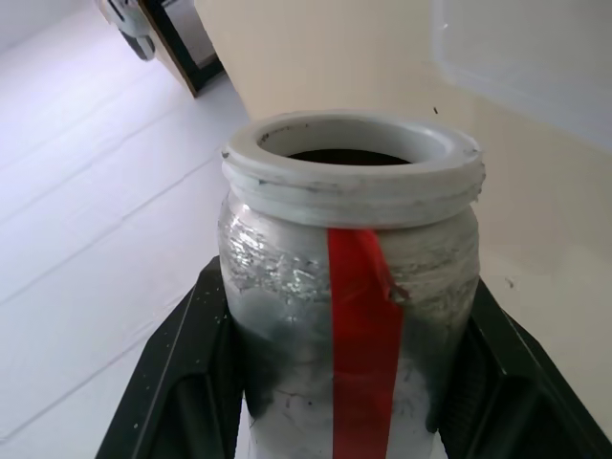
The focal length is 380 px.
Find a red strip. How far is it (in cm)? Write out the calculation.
Pixel: (370, 416)
Edges: (334, 344), (400, 342)
Size in the image = √((400 − 334)² + (344 − 342)²) = 66 px
Actual size ≈ 1.0 cm
Distance from the camera = focal length × actual size ÷ size in the image = 380 × 1.0 ÷ 66 = 5.8 cm
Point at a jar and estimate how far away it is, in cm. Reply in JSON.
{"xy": [283, 203], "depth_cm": 5.5}
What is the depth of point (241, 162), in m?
0.057
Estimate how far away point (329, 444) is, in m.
0.067
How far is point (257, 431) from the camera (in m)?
0.076
